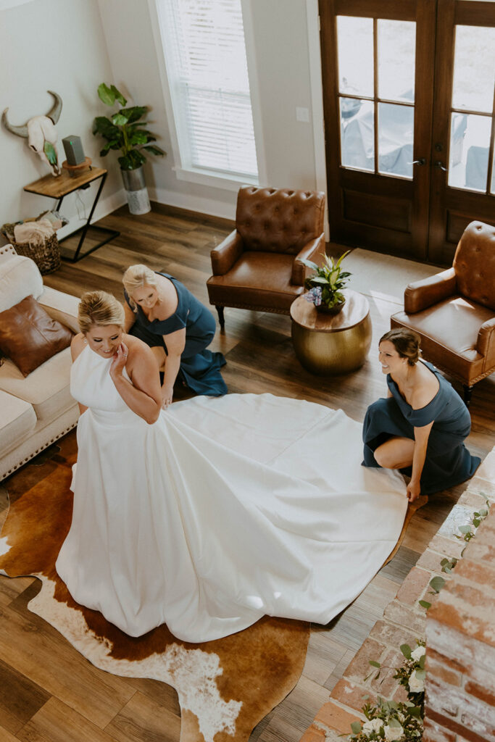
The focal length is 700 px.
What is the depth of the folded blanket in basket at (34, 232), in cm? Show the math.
Edges: (14, 238), (56, 230)
Actual size ≈ 37.3 cm
Apparent size = √((56 − 14)² + (238 − 230)²) = 43 px
Distance = focal length × actual size / apparent size = 700 × 37.3 / 43 = 607.2 cm
